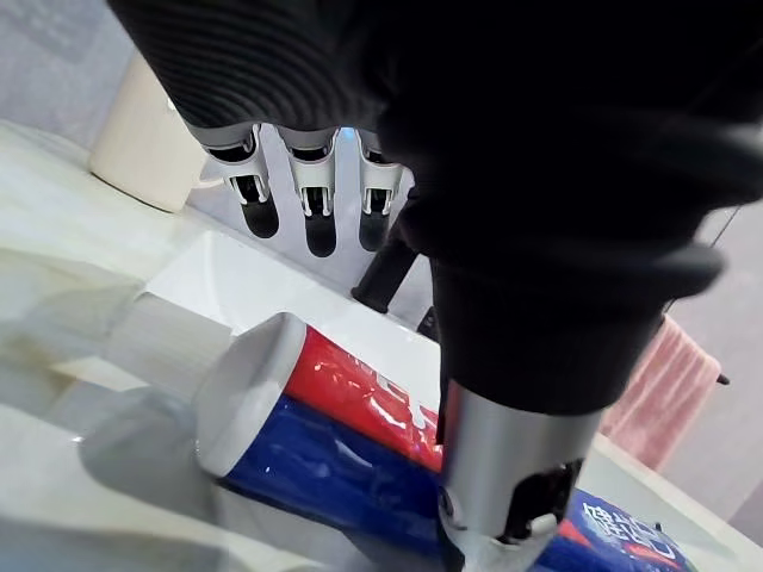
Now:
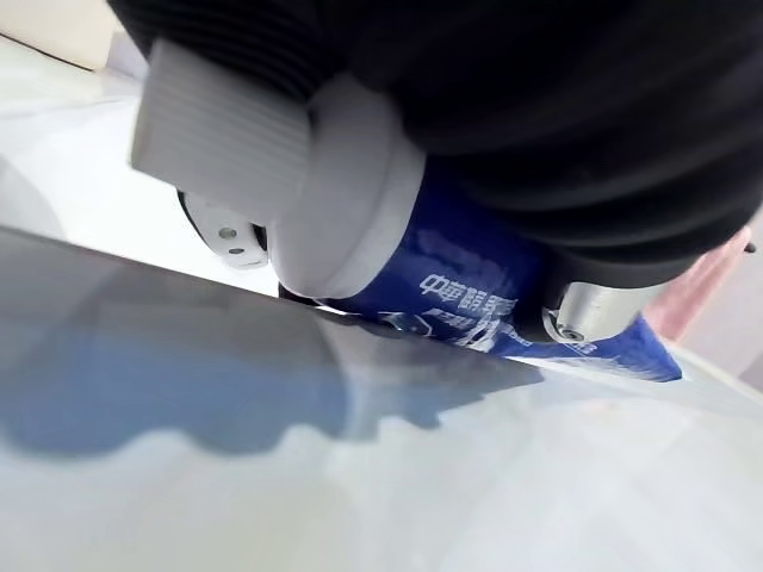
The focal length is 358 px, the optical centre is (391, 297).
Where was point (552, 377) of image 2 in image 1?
hidden
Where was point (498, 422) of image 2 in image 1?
hidden
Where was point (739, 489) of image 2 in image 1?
out of view
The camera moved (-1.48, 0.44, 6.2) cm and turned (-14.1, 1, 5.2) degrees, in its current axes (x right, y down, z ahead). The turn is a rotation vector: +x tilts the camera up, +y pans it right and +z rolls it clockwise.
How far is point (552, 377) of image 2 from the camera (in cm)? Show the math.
Same point in image 1: hidden, so can't triangulate
Estimated depth: about 19.0 cm
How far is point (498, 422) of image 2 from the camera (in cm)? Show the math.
Same point in image 1: hidden, so can't triangulate
Estimated depth: about 14.1 cm
